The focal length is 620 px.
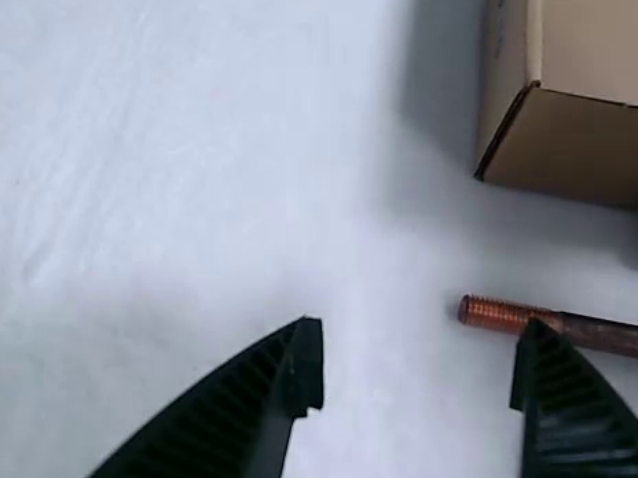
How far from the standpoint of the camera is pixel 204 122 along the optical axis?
223 millimetres

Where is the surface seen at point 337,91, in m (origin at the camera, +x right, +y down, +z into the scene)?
(0.007, -0.055, 0.233)

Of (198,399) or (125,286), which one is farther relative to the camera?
(125,286)

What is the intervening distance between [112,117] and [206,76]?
1.46 inches

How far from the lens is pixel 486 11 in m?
0.254

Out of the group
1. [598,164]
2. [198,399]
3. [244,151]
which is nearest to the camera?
[198,399]

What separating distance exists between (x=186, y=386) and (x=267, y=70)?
0.397ft

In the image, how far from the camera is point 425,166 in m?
0.219

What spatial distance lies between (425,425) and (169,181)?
113 mm

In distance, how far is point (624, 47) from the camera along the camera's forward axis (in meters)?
0.247

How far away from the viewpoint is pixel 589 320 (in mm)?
183

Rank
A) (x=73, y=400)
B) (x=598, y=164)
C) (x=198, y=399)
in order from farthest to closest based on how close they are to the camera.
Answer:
(x=598, y=164)
(x=73, y=400)
(x=198, y=399)

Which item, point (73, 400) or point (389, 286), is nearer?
point (73, 400)

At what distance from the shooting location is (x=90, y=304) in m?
0.189

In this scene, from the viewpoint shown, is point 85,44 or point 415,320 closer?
point 415,320

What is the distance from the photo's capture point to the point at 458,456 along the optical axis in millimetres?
174

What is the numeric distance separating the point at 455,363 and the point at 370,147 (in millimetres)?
82

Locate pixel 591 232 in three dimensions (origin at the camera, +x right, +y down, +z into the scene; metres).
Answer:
(0.094, -0.002, 0.210)

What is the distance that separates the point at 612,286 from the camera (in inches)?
7.91

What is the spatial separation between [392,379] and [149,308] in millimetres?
76

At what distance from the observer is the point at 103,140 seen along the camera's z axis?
217mm

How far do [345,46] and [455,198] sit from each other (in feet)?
0.257

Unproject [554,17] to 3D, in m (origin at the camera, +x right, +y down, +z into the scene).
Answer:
(0.097, -0.092, 0.253)
